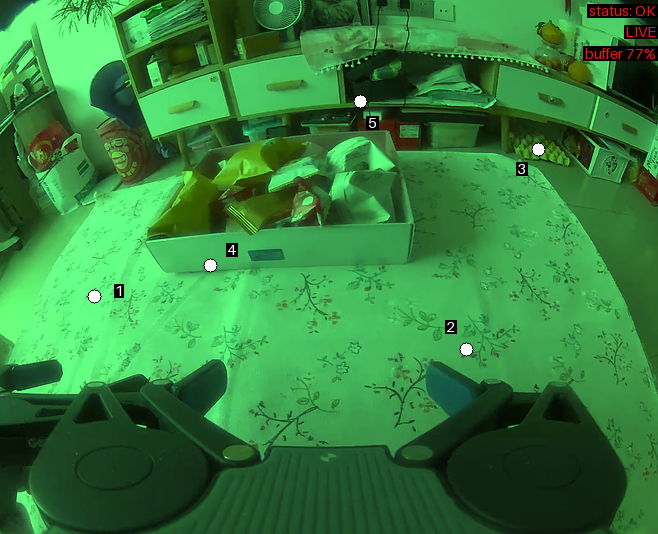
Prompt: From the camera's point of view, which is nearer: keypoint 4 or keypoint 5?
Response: Keypoint 4.

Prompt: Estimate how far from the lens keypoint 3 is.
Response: 936 millimetres.

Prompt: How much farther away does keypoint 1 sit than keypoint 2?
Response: 84 millimetres.

